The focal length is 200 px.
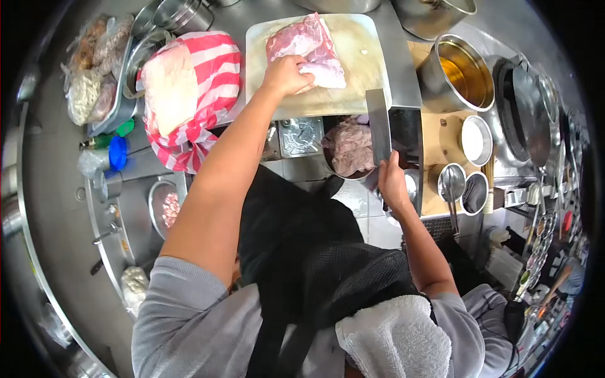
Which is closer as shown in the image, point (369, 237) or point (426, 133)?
point (426, 133)

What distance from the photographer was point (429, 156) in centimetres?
53.8

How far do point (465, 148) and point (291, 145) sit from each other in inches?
32.18

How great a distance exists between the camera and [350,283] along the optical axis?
0.644 ft

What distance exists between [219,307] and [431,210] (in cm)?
67.6

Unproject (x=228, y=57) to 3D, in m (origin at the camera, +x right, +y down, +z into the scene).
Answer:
(-0.206, -0.394, 0.446)

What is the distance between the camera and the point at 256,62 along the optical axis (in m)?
0.457

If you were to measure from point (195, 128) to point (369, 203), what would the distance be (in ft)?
4.150

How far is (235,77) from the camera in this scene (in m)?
0.479

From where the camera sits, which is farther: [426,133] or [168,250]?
[426,133]

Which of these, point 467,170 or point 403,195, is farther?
point 467,170

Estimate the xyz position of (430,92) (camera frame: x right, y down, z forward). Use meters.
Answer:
(0.389, -0.293, 0.421)

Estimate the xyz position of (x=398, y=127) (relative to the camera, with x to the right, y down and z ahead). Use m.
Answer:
(0.538, -0.348, 0.913)

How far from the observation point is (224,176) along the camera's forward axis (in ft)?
0.863

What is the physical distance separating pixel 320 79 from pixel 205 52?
31.9 cm

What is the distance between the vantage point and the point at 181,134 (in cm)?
49.1

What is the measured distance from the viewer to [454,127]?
499 millimetres

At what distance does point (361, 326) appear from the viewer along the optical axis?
0.145 metres

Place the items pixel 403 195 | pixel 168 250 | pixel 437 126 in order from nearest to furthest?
pixel 168 250 → pixel 403 195 → pixel 437 126

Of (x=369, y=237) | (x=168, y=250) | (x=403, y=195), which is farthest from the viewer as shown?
(x=369, y=237)

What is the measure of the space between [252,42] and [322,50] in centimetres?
23.3

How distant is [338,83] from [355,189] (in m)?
1.063

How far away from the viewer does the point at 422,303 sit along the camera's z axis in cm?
15.4
